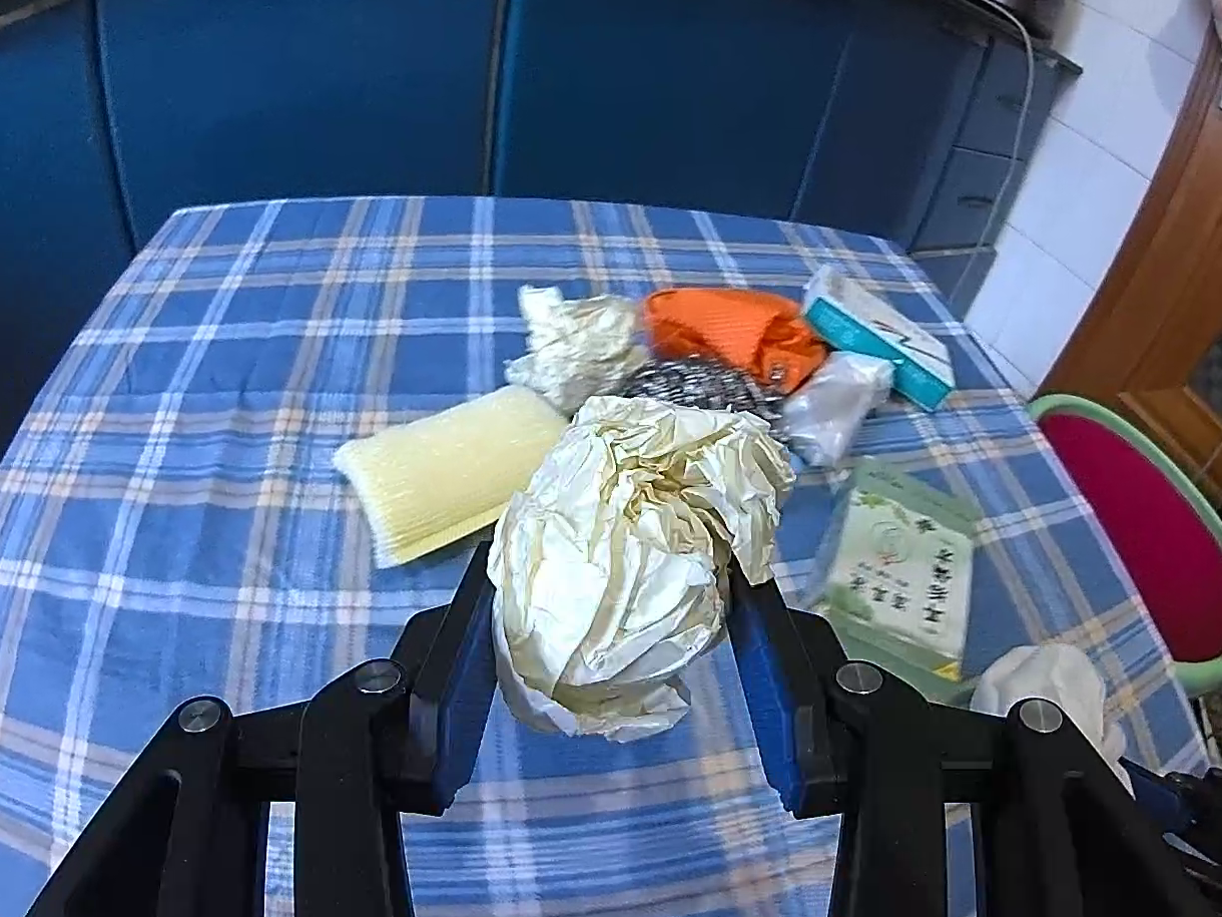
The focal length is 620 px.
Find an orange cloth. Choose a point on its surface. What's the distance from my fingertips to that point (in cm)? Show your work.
Where the fingertips would meet: pixel (623, 559), depth ≈ 13.1 cm
Orange cloth: pixel (730, 326), depth ≈ 26.9 cm
Forward = object depth - fingertip depth = 26.9 - 13.1 = 13.8 cm
Right of the fingertips ≈ 4.7 cm
Down from the fingertips ≈ -6.7 cm
Straight-line distance = √(forward² + right² + down²) = √(13.8² + 4.7² + (-6.7)²) = 16.0 cm
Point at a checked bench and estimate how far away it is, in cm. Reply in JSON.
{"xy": [169, 516], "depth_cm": 19.2}
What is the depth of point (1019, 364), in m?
1.321
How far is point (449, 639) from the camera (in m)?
0.087
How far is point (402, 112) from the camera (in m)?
0.512
